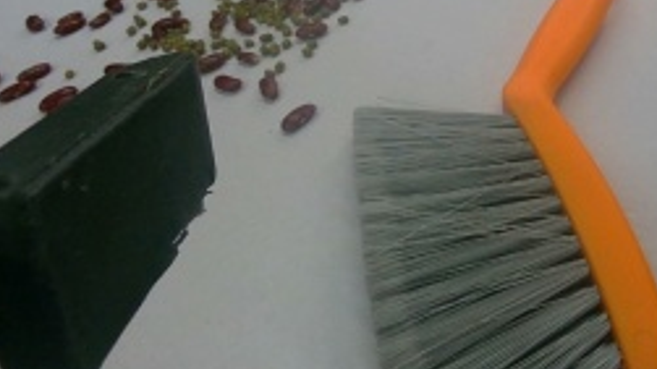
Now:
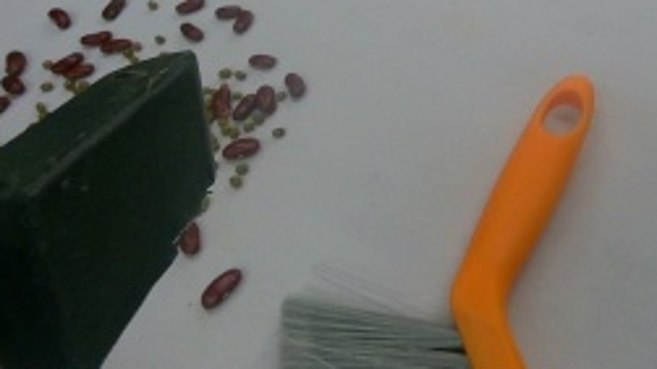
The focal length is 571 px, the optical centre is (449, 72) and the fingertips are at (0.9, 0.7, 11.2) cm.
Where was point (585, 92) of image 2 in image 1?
out of view
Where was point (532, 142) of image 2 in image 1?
out of view
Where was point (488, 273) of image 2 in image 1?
[536, 78]
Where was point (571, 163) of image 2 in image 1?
[604, 11]
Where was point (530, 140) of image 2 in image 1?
out of view
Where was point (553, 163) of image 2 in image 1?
[589, 8]
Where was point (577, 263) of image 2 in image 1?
[616, 83]
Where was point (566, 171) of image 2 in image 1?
[601, 15]
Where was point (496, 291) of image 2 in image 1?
[544, 89]
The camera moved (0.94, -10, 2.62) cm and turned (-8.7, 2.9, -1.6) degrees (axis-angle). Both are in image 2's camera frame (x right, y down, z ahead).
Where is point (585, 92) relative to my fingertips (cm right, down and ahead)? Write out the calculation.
Match in image 1: out of view, so can't triangulate
Depth by eye ≈ 24.9 cm
Right of the camera = (x - centre x) · depth / focal length = (585 - 449) · 24.9 / 571 = 5.9 cm
Down from the camera = (y - centre y) · depth / focal length = (92 - 72) · 24.9 / 571 = 0.9 cm
Offset = (right, down, depth) - fingertips = (5.9, 0.9, 24.9) - (0.9, 0.7, 11.2) = (5.0, 0.2, 13.7) cm
If I closed now, would that point be between the fingertips? no
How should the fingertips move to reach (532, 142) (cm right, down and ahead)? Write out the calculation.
Match in image 1: out of view, so can't triangulate
Depth by eye ≈ 23.0 cm
Right of the camera = (x - centre x) · depth / focal length = (532 - 449) · 23.0 / 571 = 3.3 cm
Down from the camera = (y - centre y) · depth / focal length = (142 - 72) · 23.0 / 571 = 2.8 cm
Offset = (right, down, depth) - fingertips = (3.3, 2.8, 23.0) - (0.9, 0.7, 11.2) = (2.4, 2.1, 11.8) cm
If I closed now, would that point be between the fingertips? no
